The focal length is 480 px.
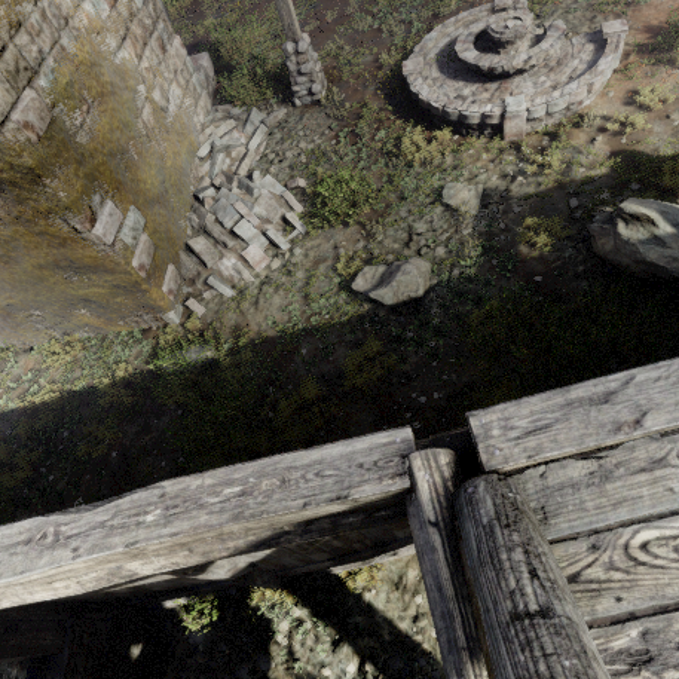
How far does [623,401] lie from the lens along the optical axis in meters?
2.73

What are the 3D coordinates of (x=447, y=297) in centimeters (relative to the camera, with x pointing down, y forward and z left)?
(-65, 767, -175)

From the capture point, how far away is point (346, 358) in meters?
7.48

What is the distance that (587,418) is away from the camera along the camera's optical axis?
2730 millimetres

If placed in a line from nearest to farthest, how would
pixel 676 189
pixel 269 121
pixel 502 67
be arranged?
pixel 676 189
pixel 502 67
pixel 269 121

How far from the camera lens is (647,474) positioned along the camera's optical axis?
2.55 m

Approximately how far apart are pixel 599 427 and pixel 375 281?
5676mm

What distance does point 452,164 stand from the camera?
9286 mm

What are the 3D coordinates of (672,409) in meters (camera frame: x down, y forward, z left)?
(0.40, 2.65, -1.89)

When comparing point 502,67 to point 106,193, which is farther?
point 502,67

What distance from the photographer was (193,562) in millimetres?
3383

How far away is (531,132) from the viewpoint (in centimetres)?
913

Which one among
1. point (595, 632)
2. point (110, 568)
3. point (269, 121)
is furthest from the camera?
point (269, 121)

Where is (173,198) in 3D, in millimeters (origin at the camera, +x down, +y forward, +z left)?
(-2781, 9677, 3300)

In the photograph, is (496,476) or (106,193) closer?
(496,476)

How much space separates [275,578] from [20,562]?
3.05 m

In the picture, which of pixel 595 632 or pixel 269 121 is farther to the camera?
pixel 269 121

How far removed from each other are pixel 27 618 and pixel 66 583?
1.99 meters

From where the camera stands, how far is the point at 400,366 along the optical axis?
732 centimetres

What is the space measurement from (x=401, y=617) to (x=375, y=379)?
10.5 ft

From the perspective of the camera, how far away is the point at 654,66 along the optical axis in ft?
29.8

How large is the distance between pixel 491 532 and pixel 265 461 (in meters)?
1.51

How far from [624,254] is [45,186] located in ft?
26.2
